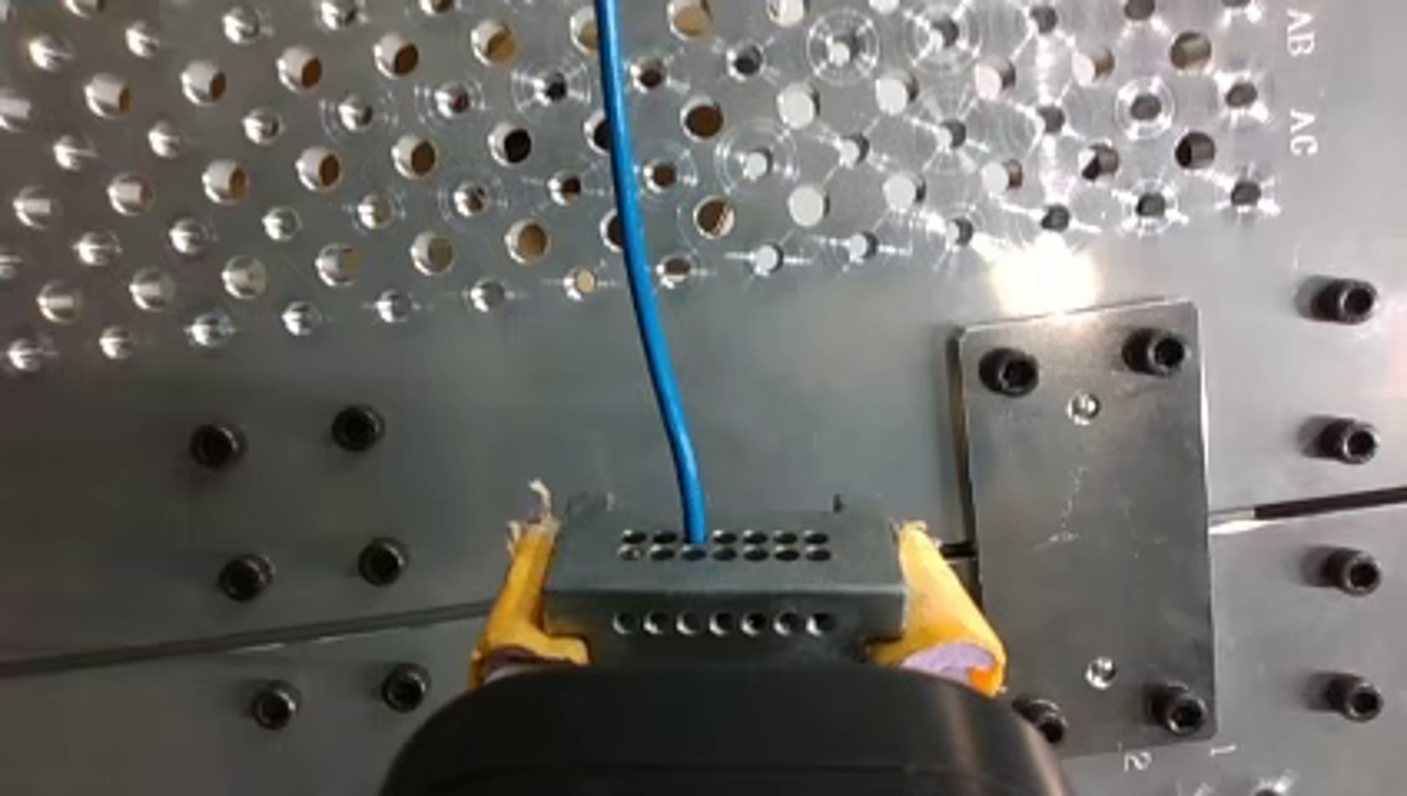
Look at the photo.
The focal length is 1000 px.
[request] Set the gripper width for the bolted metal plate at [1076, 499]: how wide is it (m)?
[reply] 0.052
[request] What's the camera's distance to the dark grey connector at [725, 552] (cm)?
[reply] 11.7
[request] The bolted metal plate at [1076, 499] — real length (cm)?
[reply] 10.0
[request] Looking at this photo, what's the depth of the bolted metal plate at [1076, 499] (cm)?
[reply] 21.7
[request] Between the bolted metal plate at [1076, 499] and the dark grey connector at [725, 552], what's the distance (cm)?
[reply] 12.7
